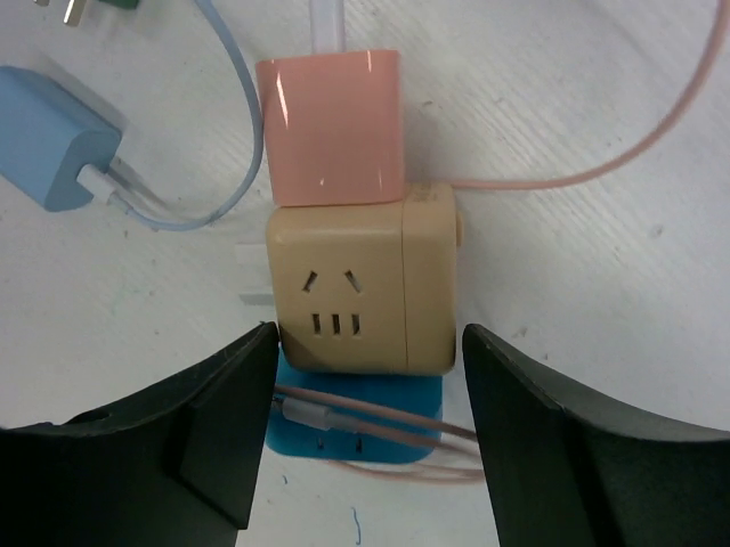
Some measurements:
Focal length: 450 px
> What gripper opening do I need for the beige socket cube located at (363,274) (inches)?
2.2
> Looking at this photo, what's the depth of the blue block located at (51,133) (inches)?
6.8
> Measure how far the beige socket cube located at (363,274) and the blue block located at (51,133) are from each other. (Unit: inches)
5.5
